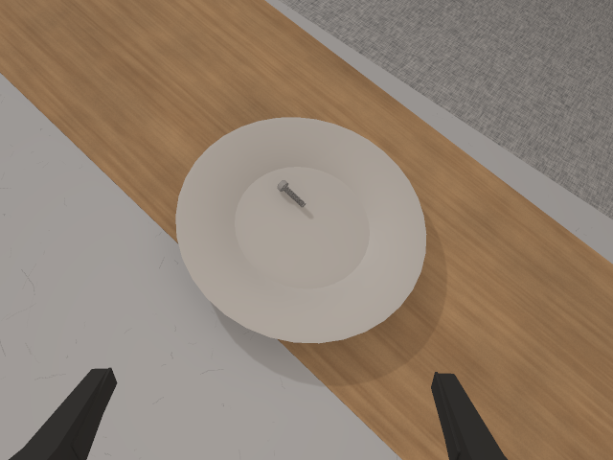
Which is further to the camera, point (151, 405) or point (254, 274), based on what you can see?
point (254, 274)

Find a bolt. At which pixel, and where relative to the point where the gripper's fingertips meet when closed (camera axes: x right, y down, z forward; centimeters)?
(290, 193), offset (-0.1, -6.5, 15.9)

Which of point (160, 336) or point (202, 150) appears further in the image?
point (202, 150)

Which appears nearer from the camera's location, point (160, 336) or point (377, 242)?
point (160, 336)

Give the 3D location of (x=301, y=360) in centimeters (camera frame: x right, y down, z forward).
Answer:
(-0.3, 7.4, 23.9)

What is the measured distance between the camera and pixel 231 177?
273 millimetres

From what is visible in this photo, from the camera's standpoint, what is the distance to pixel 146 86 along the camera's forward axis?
12.09 inches

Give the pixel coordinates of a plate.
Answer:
(292, 247)

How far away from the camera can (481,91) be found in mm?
1652

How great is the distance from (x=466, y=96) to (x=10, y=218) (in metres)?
1.668

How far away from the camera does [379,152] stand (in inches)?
11.63

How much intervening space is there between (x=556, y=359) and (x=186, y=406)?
223 mm

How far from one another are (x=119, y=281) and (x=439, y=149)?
0.243 meters

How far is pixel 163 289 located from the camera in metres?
0.245

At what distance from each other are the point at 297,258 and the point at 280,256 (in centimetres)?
1.1

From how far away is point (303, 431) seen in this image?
0.223m

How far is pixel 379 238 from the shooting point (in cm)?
27.4

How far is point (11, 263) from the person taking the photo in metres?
0.238

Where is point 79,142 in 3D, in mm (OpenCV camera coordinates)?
(-149, -58, 278)
